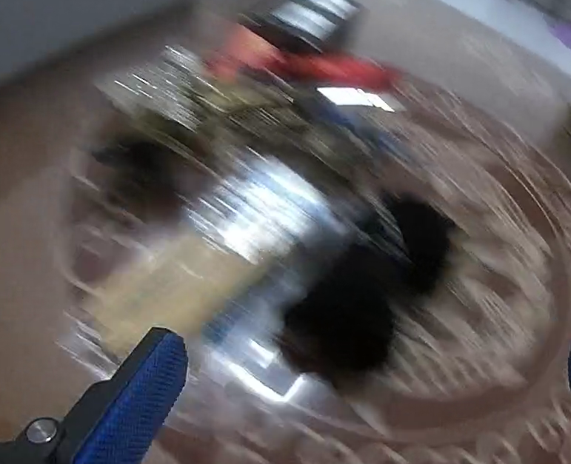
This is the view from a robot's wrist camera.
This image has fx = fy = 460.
Q: how far is the surface at (35, 303) from the surface at (97, 244) in real life
A: 4.2 cm
Q: how far is the surface at (206, 281) from the surface at (190, 328) in real life
A: 2.1 cm
Q: how far is the surface at (281, 24) from the surface at (475, 55) in real life
A: 21.6 cm
